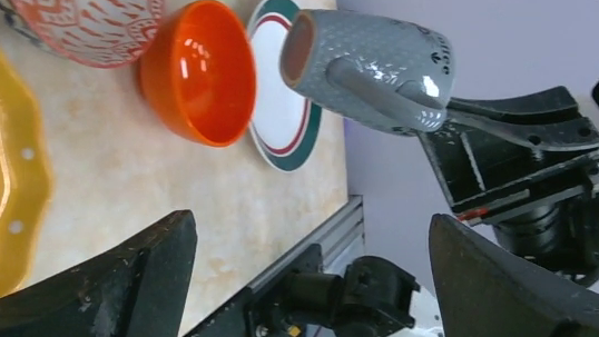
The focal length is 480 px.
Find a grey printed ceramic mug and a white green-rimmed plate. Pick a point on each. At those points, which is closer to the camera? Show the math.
Grey printed ceramic mug: at (367, 63), depth: about 25.6 cm
White green-rimmed plate: at (285, 119), depth: about 58.1 cm
Compare the depths: 25.6 < 58.1
Closer: grey printed ceramic mug
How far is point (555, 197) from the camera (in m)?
0.310
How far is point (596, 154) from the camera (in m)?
0.300
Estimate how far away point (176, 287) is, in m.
0.129
